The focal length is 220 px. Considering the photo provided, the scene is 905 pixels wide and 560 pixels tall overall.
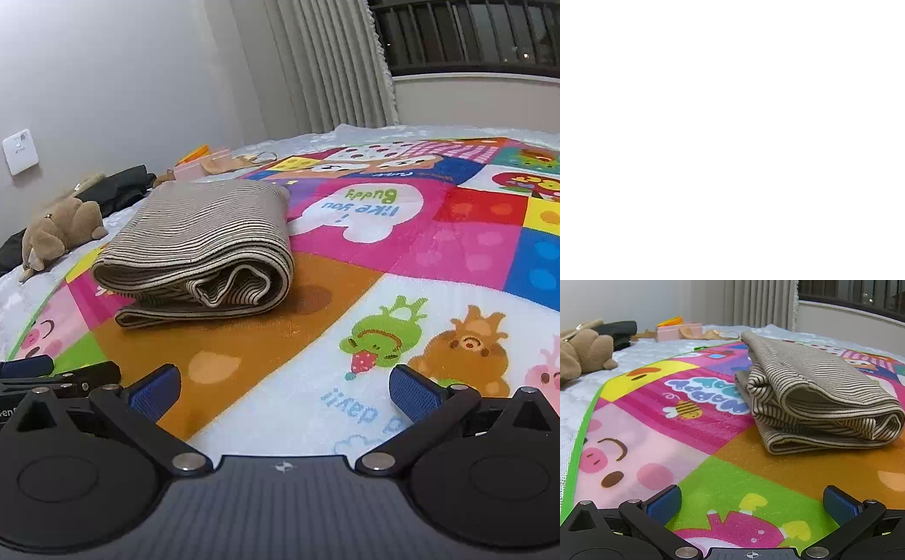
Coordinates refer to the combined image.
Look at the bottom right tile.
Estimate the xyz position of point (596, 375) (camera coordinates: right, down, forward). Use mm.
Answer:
(-327, -111, 452)

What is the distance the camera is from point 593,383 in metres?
0.40

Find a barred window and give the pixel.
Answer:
(861, 289)

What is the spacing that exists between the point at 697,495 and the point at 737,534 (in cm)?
4.5

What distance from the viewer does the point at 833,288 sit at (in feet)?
5.67

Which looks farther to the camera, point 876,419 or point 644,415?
point 644,415

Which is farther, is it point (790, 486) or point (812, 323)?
point (812, 323)

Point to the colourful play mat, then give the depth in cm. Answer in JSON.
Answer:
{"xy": [692, 428], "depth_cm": 23.4}

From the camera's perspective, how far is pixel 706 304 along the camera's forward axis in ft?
5.79

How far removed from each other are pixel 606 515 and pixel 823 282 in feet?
7.77

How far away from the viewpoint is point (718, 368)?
429mm

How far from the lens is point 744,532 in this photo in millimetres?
124

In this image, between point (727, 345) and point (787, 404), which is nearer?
point (787, 404)

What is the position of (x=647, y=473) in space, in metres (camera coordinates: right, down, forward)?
(-0.072, 0.043, 0.173)

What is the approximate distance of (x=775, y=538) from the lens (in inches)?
4.68

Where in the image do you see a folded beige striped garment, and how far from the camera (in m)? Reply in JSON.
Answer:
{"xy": [819, 399], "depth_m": 0.170}

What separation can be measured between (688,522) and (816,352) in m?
0.25

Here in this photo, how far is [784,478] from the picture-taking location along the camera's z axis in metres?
0.17

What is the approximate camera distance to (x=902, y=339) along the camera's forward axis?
5.027 ft

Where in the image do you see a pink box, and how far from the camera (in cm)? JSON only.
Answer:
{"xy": [675, 331], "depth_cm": 86.7}

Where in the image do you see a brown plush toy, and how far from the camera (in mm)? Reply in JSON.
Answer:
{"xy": [573, 357], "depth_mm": 414}

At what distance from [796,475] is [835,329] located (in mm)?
2109
